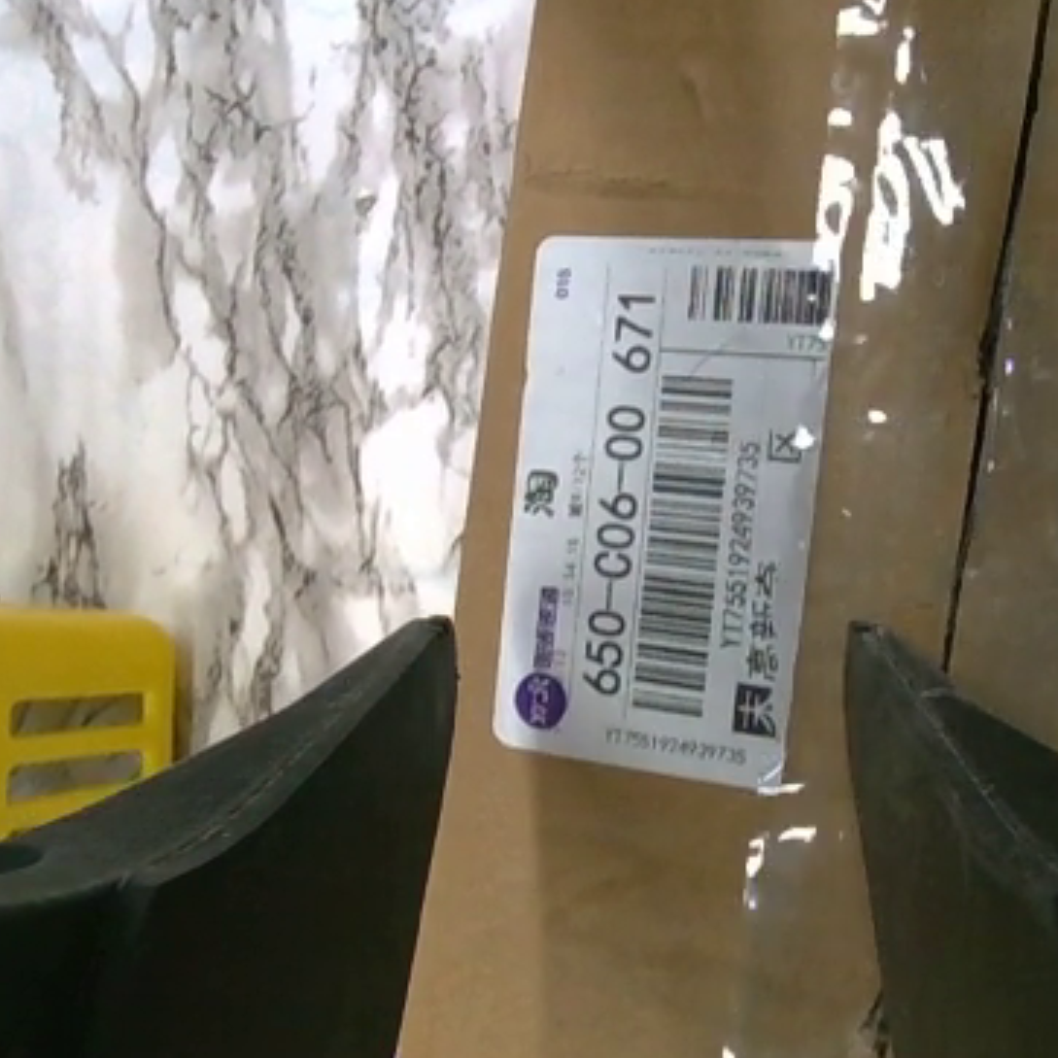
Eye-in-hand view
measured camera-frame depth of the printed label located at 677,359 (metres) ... 0.160
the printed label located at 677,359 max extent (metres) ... 0.074
